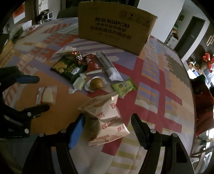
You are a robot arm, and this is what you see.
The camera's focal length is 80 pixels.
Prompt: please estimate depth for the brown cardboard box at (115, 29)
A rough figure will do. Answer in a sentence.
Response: The estimated depth of the brown cardboard box at (115, 29) from the camera is 19 centimetres.

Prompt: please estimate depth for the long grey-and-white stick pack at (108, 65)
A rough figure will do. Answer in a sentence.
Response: The estimated depth of the long grey-and-white stick pack at (108, 65) from the camera is 18 centimetres.

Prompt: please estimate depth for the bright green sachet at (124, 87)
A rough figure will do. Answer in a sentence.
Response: The estimated depth of the bright green sachet at (124, 87) from the camera is 16 centimetres.

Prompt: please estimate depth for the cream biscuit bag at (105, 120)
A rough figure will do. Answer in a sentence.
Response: The estimated depth of the cream biscuit bag at (105, 120) from the camera is 10 centimetres.

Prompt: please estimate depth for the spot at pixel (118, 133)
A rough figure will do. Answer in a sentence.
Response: The estimated depth of the spot at pixel (118, 133) from the camera is 11 centimetres.

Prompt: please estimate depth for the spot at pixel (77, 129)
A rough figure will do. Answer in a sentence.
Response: The estimated depth of the spot at pixel (77, 129) from the camera is 8 centimetres.

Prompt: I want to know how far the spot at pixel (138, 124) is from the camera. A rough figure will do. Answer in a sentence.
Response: The camera is separated from the spot at pixel (138, 124) by 9 centimetres.

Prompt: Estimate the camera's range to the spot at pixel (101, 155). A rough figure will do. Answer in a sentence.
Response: In camera coordinates, the spot at pixel (101, 155) has a depth of 11 centimetres.

